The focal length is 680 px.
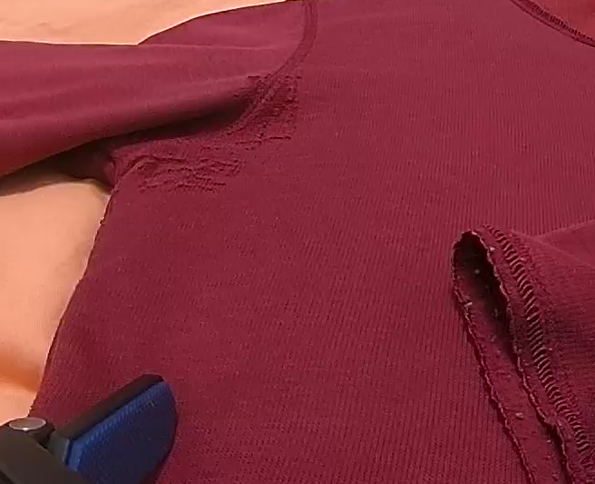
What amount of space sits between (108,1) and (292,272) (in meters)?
0.271

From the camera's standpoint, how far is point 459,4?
31.4 centimetres

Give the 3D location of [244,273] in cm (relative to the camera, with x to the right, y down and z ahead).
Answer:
(-1.5, 0.9, 18.6)

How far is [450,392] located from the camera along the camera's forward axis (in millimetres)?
150

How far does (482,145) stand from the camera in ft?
0.741

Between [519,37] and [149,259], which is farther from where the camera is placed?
[519,37]

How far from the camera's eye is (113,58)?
291mm

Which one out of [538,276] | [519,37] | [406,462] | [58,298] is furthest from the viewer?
[519,37]

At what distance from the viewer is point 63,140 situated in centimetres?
24.6

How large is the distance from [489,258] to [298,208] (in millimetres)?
67

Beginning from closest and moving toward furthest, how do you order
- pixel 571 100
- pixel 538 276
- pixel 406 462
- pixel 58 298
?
pixel 406 462 < pixel 538 276 < pixel 58 298 < pixel 571 100

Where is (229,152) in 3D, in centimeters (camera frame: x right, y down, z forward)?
(-2.5, -3.2, 24.3)

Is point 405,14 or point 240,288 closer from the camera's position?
point 240,288

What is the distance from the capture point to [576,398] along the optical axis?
0.143 metres

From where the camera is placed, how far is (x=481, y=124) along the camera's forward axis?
23.5 centimetres

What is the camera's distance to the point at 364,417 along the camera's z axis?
0.144 meters

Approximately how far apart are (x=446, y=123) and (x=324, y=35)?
0.098 m

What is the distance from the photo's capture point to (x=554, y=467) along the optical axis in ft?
0.430

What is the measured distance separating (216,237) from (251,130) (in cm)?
6.8

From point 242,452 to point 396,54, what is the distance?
19.9 cm

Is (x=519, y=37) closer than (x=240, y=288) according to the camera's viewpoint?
No

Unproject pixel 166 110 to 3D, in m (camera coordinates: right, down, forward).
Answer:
(-0.051, -0.050, 0.252)
